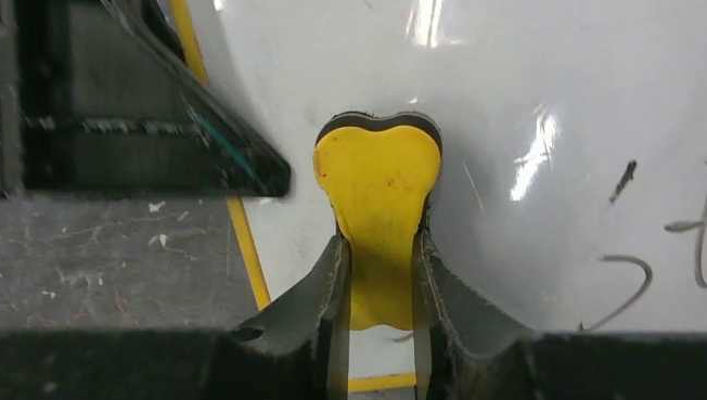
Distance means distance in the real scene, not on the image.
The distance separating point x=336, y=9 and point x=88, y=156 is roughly 9 centimeters.
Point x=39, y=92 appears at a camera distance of 14 centimeters.
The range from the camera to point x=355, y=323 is 15 centimeters.
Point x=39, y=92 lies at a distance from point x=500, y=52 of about 15 centimeters.
